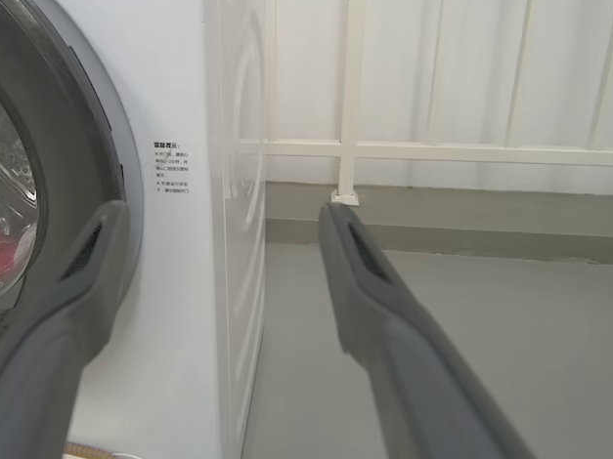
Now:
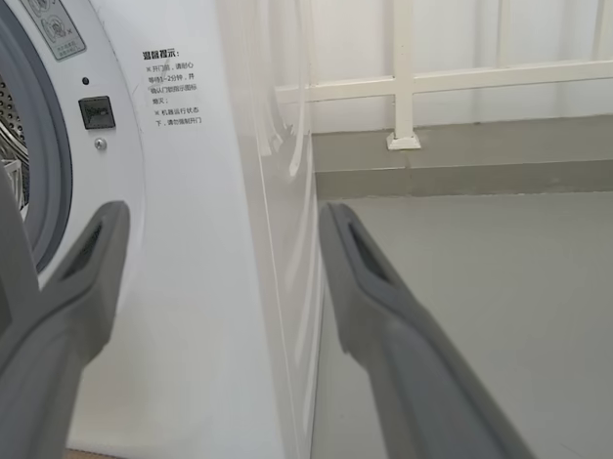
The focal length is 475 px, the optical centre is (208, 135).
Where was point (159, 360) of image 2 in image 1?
[132, 367]
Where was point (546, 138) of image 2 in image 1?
[464, 206]
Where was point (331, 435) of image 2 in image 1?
[258, 446]
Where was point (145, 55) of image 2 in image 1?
[155, 144]
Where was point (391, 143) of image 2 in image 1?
[334, 197]
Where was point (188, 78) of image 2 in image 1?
[183, 163]
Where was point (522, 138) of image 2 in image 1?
[444, 204]
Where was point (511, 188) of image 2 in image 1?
[431, 248]
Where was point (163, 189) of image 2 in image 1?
[154, 237]
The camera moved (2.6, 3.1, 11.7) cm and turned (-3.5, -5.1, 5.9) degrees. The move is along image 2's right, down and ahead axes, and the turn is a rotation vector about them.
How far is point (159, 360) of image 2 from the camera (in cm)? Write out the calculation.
Same point in image 1: (132, 367)
Lens distortion: small
Without the rotation = (132, 367) rotated by (3.5, 5.1, -5.9) degrees = (198, 335)
Parallax in x = 198 - 159 = 39 px
Pixels from centre = 198 - 208 = -10 px
Depth = (focal length * move right - pixels from centre * move ahead) / parallax = (475 * 2.6 - (-10) * 11.7) / 39 = (1235 - (-117)) / 39 = 1352 / 39 = 34.7 cm
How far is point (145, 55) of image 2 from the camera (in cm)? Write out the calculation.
Same point in image 1: (155, 144)
Lens distortion: small
Without the rotation = (155, 144) rotated by (3.5, 5.1, -5.9) degrees = (197, 118)
Parallax in y = 118 - 55 = 63 px
Pixels from centre = 118 - 135 = -17 px
Depth = (focal length * move down - pixels from centre * move ahead) / parallax = (475 * 3.1 - (-17) * 11.7) / 63 = (1472.5 - (-198.9)) / 63 = 1671.4 / 63 = 26.5 cm
